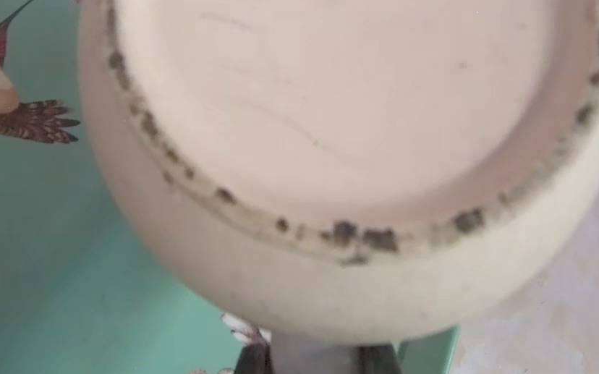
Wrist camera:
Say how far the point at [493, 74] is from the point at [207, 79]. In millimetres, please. Somewhere around 37 millimeters.
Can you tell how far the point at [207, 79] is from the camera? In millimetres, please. Somewhere near 59 millimeters.
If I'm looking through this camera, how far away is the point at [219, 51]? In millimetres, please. The camera is 60 millimeters from the point at [219, 51].
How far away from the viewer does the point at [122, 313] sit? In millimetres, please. The camera is 186 millimeters from the point at [122, 313].
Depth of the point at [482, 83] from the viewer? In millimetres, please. Looks like 61 millimeters.
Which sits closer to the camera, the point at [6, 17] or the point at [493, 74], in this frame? The point at [493, 74] is nearer the lens.
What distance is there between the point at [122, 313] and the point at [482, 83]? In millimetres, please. The distance is about 162 millimeters.
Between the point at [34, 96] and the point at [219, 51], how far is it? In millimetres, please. approx 167 millimeters
